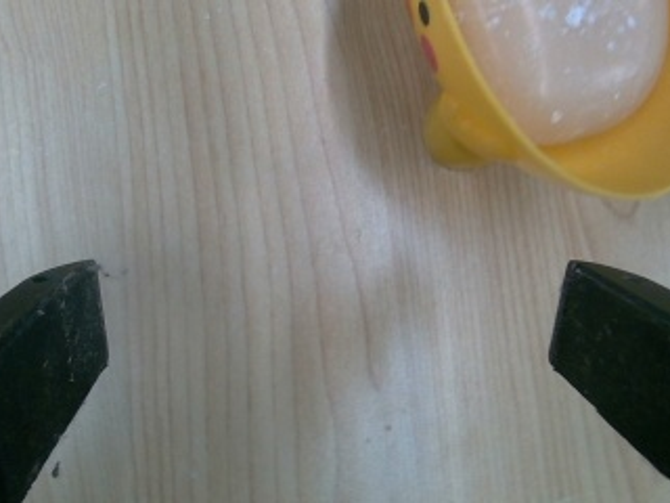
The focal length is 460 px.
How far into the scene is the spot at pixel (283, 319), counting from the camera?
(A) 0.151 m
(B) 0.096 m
A
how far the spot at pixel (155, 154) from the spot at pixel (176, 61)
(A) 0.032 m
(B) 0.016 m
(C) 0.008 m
A
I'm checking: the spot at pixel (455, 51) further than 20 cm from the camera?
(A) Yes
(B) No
B
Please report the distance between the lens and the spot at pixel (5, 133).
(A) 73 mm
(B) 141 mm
B
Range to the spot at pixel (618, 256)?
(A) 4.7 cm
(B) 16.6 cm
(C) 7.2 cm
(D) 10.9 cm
B
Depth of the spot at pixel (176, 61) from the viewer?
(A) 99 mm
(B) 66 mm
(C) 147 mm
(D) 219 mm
C
